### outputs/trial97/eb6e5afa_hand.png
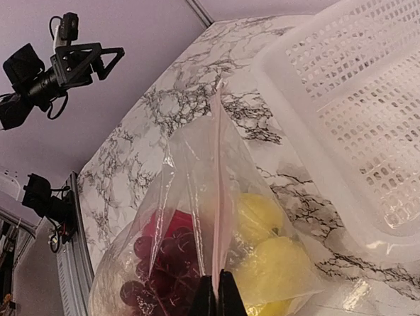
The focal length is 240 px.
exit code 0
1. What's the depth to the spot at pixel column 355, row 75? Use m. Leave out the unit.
0.274
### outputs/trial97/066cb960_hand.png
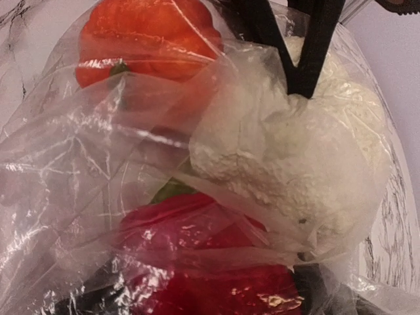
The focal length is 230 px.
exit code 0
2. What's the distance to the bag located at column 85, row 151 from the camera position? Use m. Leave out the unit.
0.107
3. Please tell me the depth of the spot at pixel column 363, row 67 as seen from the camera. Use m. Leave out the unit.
0.372
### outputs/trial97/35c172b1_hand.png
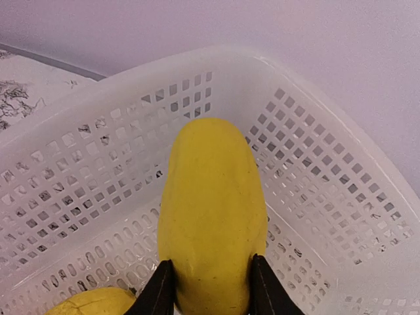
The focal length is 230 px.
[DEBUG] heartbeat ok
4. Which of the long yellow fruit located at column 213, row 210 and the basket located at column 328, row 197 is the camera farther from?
basket
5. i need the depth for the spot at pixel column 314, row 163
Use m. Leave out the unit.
0.167
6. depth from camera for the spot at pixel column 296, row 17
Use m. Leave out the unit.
0.155
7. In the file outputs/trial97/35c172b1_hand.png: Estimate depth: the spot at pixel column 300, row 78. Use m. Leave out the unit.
0.157
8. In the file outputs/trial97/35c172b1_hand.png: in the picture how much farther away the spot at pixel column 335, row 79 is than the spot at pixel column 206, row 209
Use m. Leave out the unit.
0.095
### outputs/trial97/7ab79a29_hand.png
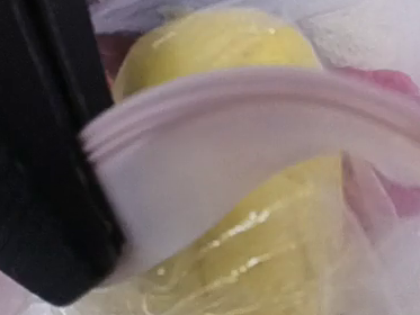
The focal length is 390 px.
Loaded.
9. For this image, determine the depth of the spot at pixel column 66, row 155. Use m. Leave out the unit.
0.034
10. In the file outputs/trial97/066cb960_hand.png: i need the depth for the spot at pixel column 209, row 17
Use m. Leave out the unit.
0.079
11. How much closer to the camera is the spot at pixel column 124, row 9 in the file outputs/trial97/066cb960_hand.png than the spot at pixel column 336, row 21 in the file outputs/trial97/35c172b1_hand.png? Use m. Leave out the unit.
0.065
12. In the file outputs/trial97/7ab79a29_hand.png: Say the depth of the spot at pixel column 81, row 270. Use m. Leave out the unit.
0.037
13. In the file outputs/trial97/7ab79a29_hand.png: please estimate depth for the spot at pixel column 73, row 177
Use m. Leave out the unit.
0.034
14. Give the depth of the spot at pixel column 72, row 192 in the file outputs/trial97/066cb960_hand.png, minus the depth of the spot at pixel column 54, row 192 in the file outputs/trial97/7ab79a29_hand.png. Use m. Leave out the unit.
0.067
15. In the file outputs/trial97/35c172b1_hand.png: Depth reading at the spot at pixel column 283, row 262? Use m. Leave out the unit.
0.180
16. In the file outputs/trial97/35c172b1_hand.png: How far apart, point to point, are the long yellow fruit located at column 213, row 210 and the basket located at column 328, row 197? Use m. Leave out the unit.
0.130
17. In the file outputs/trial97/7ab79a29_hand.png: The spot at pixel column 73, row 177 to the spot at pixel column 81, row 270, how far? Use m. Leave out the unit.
0.010
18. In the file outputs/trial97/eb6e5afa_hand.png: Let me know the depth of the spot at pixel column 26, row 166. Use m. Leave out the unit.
0.673
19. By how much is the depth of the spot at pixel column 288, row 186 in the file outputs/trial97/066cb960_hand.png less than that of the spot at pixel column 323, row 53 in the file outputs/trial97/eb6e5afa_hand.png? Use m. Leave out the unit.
0.186
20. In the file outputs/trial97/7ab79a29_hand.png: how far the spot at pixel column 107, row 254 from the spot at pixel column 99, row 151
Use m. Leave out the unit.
0.010
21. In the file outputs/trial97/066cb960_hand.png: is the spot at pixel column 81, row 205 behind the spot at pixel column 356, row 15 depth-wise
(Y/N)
N
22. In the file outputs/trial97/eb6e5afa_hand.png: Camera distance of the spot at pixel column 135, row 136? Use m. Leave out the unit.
0.598
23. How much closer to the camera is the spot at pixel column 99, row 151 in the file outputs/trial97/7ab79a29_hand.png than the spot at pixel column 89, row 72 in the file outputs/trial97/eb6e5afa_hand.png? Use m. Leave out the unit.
0.388
